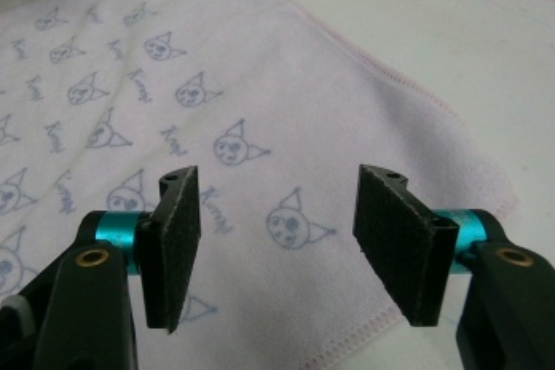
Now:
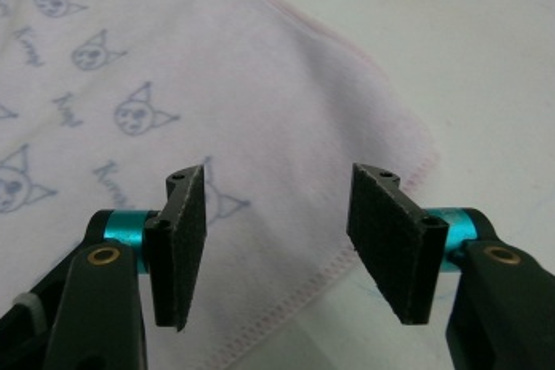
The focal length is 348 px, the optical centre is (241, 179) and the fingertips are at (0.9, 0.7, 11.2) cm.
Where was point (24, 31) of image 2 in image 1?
[137, 72]
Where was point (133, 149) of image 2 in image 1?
[230, 177]
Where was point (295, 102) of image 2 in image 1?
[375, 143]
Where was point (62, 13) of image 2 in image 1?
[166, 57]
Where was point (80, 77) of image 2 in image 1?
[183, 112]
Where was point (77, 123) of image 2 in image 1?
[182, 153]
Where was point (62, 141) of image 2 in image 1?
[170, 167]
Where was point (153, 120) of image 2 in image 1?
[247, 153]
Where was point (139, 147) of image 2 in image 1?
[236, 176]
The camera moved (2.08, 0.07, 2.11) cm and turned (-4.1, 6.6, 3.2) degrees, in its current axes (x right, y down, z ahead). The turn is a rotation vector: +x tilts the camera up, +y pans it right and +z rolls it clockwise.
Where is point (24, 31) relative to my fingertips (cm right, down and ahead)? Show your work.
In image 1: (137, 72)
Lens distortion: small
Corrected for the turn = (137, 72) rotated by (4.1, -6.6, -3.2) degrees = (81, 46)
Parallax in x = 81 - 24 = 57 px
Pixels from centre = 81 - 241 = -160 px
Depth = (focal length * move right - pixels from centre * move ahead) / parallax = (348 * 2.08 - (-160) * 2.11) / 57 = (723.84 - (-337.6)) / 57 = 1061.44 / 57 = 18.6 cm
Right of the camera = (x - centre x) * depth / focal length = (24 - 241) * 18.6 / 348 = -11.6 cm
Down from the camera = (y - centre y) * depth / focal length = (31 - 179) * 18.6 / 348 = -7.9 cm
Offset = (right, down, depth) - fingertips = (-11.6, -7.9, 18.6) - (0.9, 0.7, 11.2) = (-12.5, -8.6, 7.4) cm
Between the fingers? no
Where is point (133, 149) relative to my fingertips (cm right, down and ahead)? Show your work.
In image 1: (230, 177)
Lens distortion: small
Corrected for the turn = (230, 177) rotated by (4.1, -6.6, -3.2) degrees = (189, 154)
Parallax in x = 189 - 133 = 56 px
Pixels from centre = 189 - 241 = -52 px
Depth = (focal length * move right - pixels from centre * move ahead) / parallax = (348 * 2.08 - (-52) * 2.11) / 56 = (723.84 - (-109.72)) / 56 = 833.56 / 56 = 14.9 cm
Right of the camera = (x - centre x) * depth / focal length = (133 - 241) * 14.9 / 348 = -4.6 cm
Down from the camera = (y - centre y) * depth / focal length = (149 - 179) * 14.9 / 348 = -1.3 cm
Offset = (right, down, depth) - fingertips = (-4.6, -1.3, 14.9) - (0.9, 0.7, 11.2) = (-5.5, -2.0, 3.7) cm
Between the fingers? no
